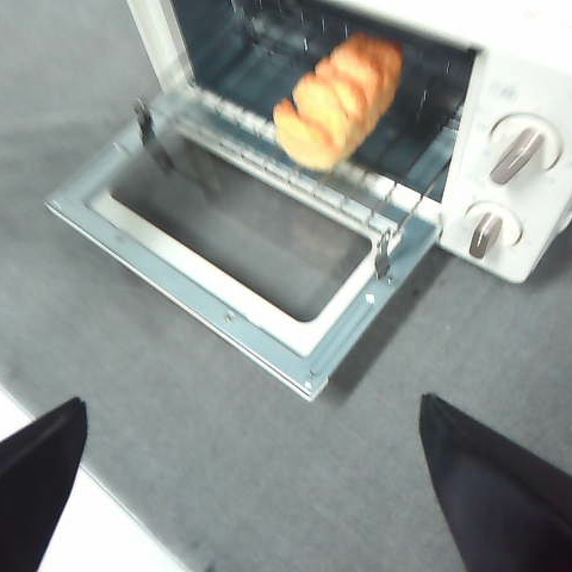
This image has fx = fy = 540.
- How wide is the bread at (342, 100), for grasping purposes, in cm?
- approx. 5.8 cm
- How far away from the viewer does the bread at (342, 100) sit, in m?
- approx. 0.370 m
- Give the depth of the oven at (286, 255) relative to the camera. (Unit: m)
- approx. 0.458 m
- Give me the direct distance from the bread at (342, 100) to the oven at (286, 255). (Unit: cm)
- approx. 13.9 cm
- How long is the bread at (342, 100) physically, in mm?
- approx. 109 mm
